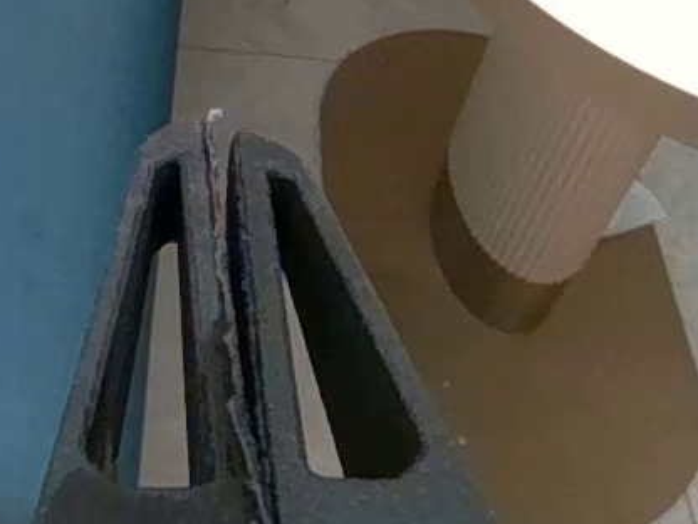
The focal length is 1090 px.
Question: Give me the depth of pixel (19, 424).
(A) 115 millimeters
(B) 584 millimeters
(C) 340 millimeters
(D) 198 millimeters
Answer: B

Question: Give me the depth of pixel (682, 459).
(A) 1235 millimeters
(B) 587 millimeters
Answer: A

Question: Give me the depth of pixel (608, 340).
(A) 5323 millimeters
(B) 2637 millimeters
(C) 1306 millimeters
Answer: C

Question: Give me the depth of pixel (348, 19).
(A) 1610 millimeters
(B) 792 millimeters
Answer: A

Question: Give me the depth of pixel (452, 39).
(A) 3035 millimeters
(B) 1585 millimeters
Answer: B

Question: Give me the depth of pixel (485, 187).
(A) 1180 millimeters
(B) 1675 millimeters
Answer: A

